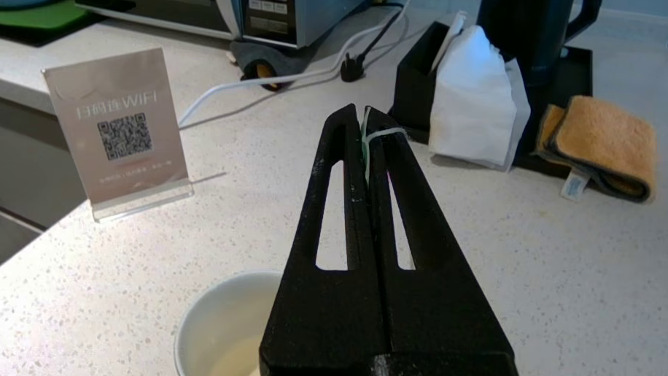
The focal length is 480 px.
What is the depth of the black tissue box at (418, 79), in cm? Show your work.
Actual size ~ 4.3 cm
Opposite edges: (397, 76), (435, 83)
Size in the image = sqrt((435 - 397)**2 + (83 - 76)**2) = 39 px
Depth = focal length * actual size / size in the image = 480 * 4.3 / 39 = 52.9 cm
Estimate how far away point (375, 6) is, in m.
0.937
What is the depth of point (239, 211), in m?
0.479
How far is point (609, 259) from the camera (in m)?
0.429
